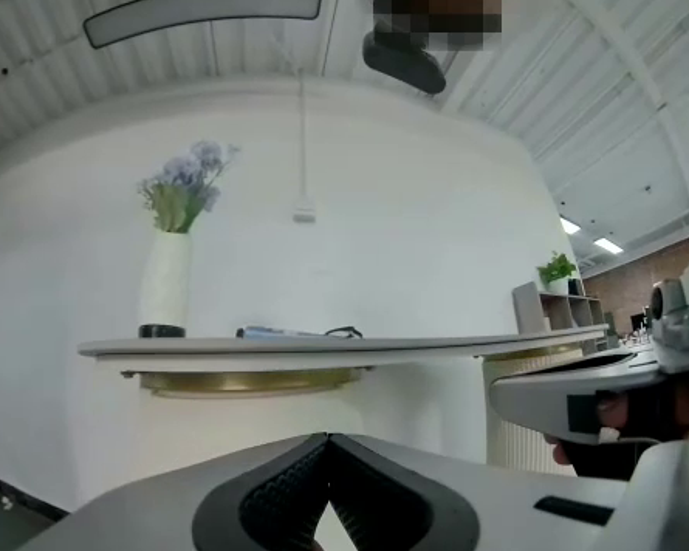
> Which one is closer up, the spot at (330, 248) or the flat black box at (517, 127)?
Not in frame
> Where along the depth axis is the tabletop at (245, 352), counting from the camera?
Approximately 16.6 centimeters
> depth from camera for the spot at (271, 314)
Approximately 75.8 centimeters
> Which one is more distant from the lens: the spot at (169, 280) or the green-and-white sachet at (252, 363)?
No green-and-white sachet in view
